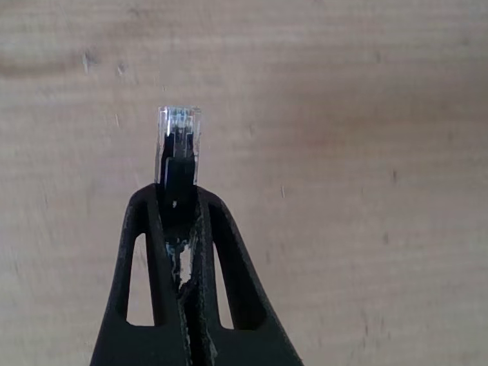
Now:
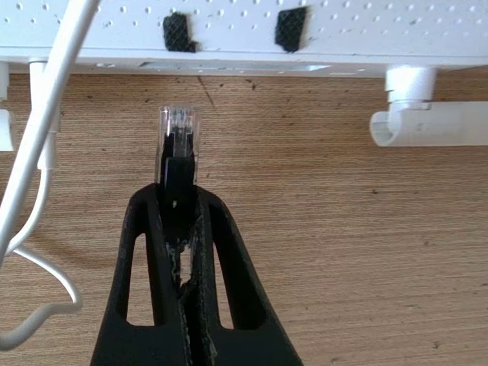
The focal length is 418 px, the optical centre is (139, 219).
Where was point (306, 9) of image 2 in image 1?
out of view
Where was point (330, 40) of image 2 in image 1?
out of view
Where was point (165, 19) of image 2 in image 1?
out of view
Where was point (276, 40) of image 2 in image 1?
out of view
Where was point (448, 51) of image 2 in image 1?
out of view
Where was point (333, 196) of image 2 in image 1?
[284, 0]
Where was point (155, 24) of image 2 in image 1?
out of view
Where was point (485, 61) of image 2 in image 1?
out of view
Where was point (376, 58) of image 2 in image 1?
out of view
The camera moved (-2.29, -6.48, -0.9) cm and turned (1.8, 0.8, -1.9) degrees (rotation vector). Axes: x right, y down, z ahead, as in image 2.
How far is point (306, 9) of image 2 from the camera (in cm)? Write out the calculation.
Same point in image 1: out of view, so can't triangulate
Estimated depth ≈ 11.2 cm
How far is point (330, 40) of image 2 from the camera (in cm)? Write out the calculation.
Same point in image 1: out of view, so can't triangulate
Estimated depth ≈ 11.5 cm
